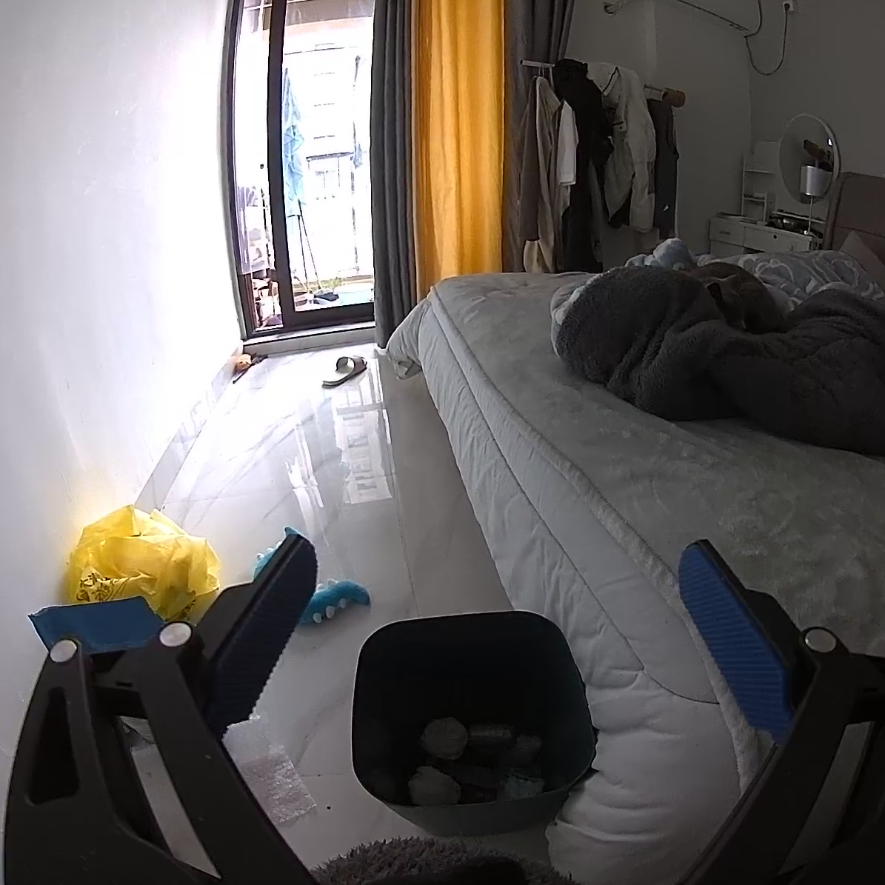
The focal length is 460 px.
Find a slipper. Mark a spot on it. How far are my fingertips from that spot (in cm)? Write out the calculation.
Where the fingertips would meet: pixel (494, 531), depth ≈ 13.1 cm
Slipper: pixel (348, 368), depth ≈ 182.4 cm
Forward = object depth − fingertip depth = 182.4 − 13.1 = 169.3 cm
Right of the fingertips ≈ -60.9 cm
Down from the fingertips ≈ -22.1 cm
Total distance = √(forward² + right² + down²) = √(169.3² + (-60.9)² + (-22.1)²) = 181.3 cm
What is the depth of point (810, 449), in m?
0.463
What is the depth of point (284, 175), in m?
1.885
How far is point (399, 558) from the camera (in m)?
0.917
